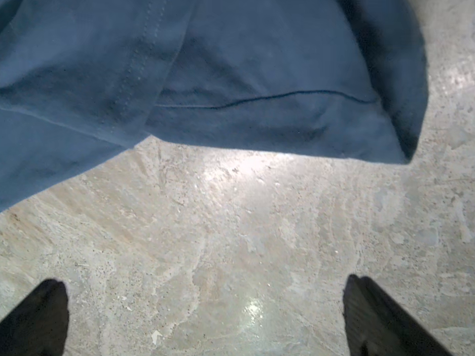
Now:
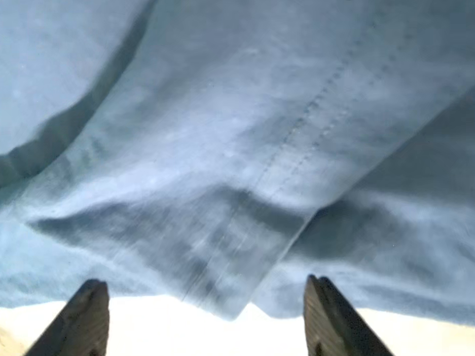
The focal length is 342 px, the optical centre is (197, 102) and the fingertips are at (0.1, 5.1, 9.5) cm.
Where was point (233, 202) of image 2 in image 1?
[132, 47]
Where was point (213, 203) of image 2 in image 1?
[119, 52]
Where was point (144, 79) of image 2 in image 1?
out of view
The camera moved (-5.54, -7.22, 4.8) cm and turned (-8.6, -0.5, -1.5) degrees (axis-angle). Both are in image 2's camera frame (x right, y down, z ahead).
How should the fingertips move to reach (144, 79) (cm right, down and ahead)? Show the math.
In image 1: out of view, so can't triangulate
Depth: about 9.4 cm
Right of the camera = (x - centre x) * depth / focal length = (144 - 197) * 9.4 / 342 = -1.5 cm
Down from the camera = (y - centre y) * depth / focal length = (79 - 102) * 9.4 / 342 = -0.6 cm
Offset = (right, down, depth) - fingertips = (-1.5, -0.6, 9.4) - (0.1, 5.1, 9.5) = (-1.6, -5.7, -0.1) cm
Would closing now pinch that exact spot? no
